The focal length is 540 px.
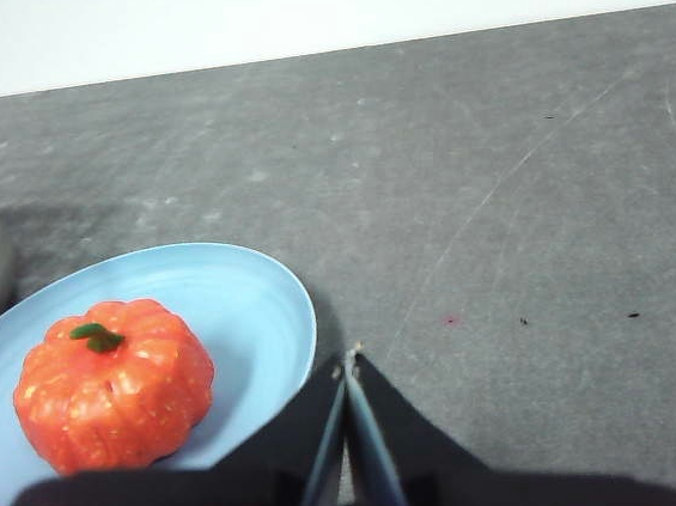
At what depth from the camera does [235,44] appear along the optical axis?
0.75 m

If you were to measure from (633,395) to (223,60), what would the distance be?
27.04 inches

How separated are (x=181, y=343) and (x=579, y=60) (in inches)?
19.82

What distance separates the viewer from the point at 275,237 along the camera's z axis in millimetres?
384

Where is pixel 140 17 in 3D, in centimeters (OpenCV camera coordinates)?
(-26.5, -31.8, 74.0)

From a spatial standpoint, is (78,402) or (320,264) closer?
(78,402)

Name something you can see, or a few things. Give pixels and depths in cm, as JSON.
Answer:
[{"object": "pumpkin", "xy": [114, 384], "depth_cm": 21.5}, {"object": "plate", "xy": [243, 300], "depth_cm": 32.2}]

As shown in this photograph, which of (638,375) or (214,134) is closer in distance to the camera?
(638,375)

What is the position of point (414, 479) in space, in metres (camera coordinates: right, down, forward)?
(0.010, 0.029, 0.068)

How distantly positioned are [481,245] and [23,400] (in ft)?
0.83

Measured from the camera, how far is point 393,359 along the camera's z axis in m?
0.28

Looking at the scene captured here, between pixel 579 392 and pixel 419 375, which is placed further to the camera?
pixel 419 375

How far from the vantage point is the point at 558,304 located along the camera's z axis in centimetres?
28.5

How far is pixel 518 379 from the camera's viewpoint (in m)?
0.25

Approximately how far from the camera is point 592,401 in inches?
9.25

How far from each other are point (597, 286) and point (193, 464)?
22.4cm

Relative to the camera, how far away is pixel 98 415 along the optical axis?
0.686 feet

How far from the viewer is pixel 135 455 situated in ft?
0.71
